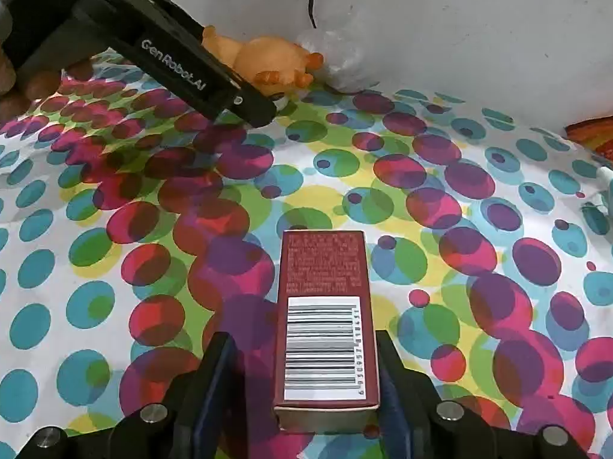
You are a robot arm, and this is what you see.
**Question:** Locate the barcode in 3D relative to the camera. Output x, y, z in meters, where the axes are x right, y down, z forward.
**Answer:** (0.008, 0.022, 0.103)

